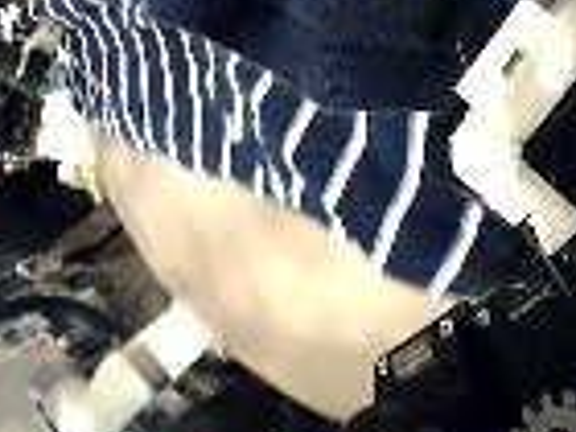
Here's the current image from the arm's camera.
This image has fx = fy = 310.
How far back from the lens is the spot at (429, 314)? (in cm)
19.9
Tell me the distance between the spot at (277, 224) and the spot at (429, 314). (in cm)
12.5
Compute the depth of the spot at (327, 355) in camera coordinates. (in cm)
29.6
